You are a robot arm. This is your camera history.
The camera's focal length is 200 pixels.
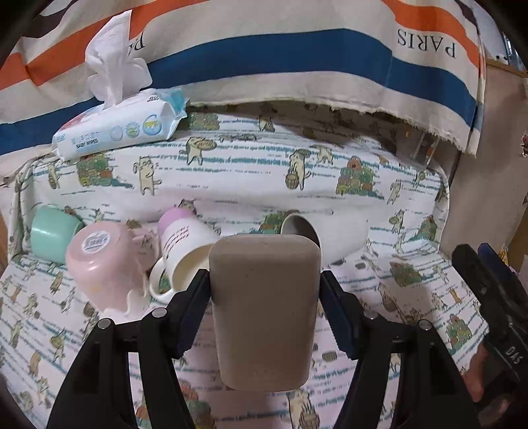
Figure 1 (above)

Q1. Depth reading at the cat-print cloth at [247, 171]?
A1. Roughly 0.250 meters from the viewpoint.

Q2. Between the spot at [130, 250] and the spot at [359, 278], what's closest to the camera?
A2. The spot at [130, 250].

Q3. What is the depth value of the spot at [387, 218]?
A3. I'd estimate 0.348 meters.

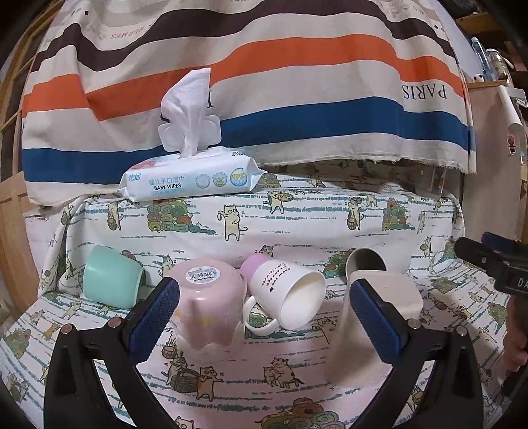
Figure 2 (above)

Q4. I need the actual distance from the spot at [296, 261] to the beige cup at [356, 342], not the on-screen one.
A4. 0.209 meters

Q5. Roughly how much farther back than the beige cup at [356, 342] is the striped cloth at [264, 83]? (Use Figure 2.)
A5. Around 0.173 meters, I think.

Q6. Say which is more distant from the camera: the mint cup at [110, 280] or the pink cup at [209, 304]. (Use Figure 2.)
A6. It would be the mint cup.

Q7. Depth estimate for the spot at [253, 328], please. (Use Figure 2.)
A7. Roughly 0.212 meters.

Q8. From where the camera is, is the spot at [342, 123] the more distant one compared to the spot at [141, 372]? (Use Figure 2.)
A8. Yes.

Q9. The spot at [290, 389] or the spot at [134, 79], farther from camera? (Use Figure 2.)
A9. The spot at [134, 79] is further.

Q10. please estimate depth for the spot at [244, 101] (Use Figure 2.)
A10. 0.313 meters or so.

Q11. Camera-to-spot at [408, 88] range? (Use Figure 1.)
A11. That's 0.222 meters.

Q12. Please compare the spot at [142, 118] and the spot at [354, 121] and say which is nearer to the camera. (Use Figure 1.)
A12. It's the spot at [142, 118].

